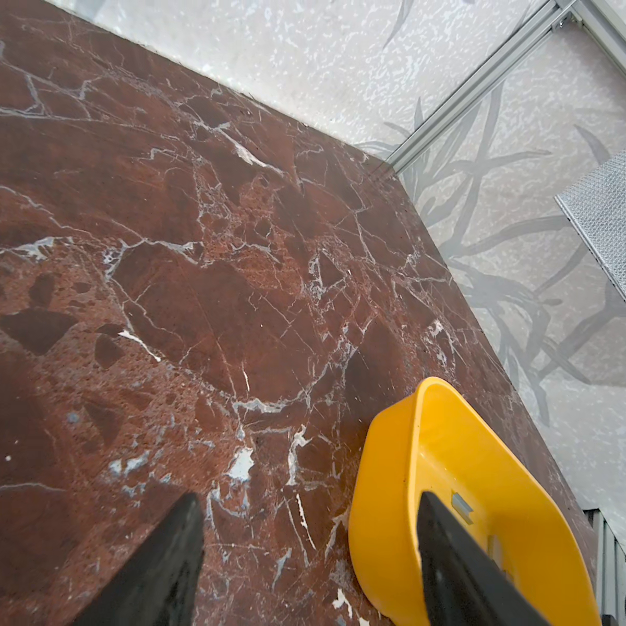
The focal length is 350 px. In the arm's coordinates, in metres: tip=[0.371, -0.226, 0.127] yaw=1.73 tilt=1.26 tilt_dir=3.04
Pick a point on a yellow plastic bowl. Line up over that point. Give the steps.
Yellow plastic bowl: at (434, 448)
Spot straight below the gripper: (147, 565)
Error right in the picture ≈ 0.237 m
Error up in the picture ≈ 0.099 m
Picture right, in the arm's axes = (cos(yaw), sin(yaw)) = (cos(1.73), sin(1.73)) = (-0.159, 0.987)
Picture up, in the arm's axes = (-sin(yaw), cos(yaw)) = (-0.987, -0.159)
Move = error right × picture right + error up × picture up = 0.237 × (-0.159, 0.987) + 0.099 × (-0.987, -0.159) = (-0.135, 0.218) m
Target = tip + move = (0.371, -0.226) + (-0.135, 0.218) = (0.236, -0.008) m
Length of the move = √((-0.135)² + 0.218²) = 0.256 m
Lined up before moving (within 0.02 m)? 0.256 ≥ 0.02, so no
